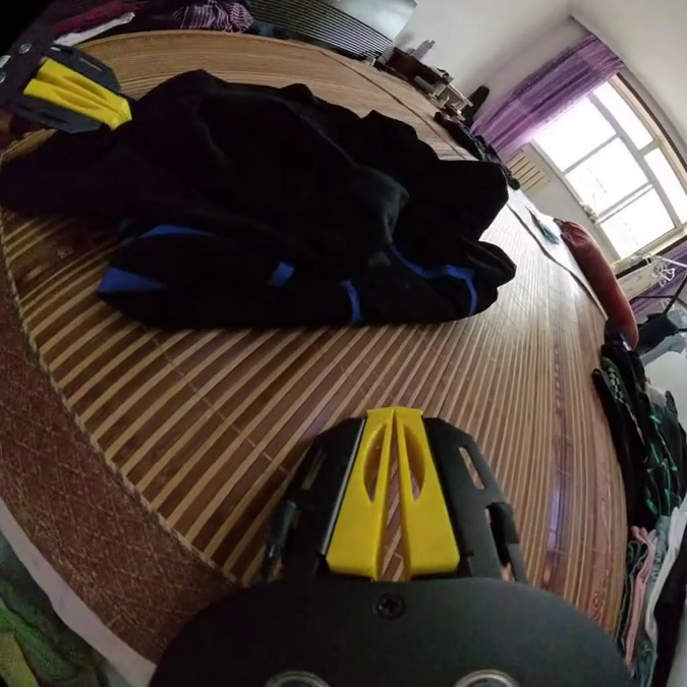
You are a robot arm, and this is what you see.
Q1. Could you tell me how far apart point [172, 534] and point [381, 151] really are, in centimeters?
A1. 45.1 centimeters

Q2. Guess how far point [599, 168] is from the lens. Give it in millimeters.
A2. 2902 millimeters

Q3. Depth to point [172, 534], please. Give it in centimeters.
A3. 11.9 centimeters

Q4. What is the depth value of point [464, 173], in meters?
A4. 0.320 meters

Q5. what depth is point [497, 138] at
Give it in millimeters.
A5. 3454 millimeters

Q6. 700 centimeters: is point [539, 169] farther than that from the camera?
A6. nope

